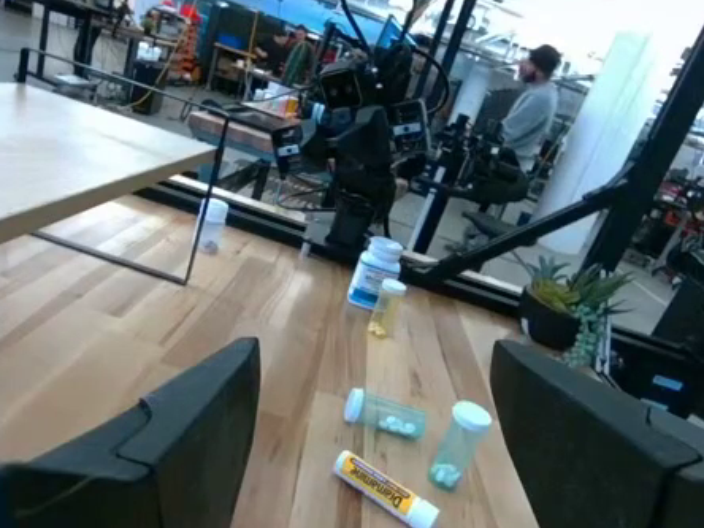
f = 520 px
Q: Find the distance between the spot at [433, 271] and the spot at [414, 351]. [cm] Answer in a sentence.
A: The spot at [414, 351] lies at a distance from the spot at [433, 271] of about 23 cm.
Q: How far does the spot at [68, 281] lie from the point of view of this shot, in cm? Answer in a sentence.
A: The spot at [68, 281] has a depth from the camera of 46 cm.
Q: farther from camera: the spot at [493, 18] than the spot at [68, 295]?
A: Yes.
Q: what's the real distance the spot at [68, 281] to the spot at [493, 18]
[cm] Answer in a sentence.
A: distance from the spot at [68, 281] to the spot at [493, 18] is roughly 374 cm
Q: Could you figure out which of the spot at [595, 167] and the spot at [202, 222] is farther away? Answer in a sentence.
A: Comparing the spot at [595, 167] with the spot at [202, 222], the object at greater depth is the spot at [595, 167].
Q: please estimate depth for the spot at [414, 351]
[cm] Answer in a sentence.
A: From the viewpoint of this photo, the spot at [414, 351] is 56 cm away.
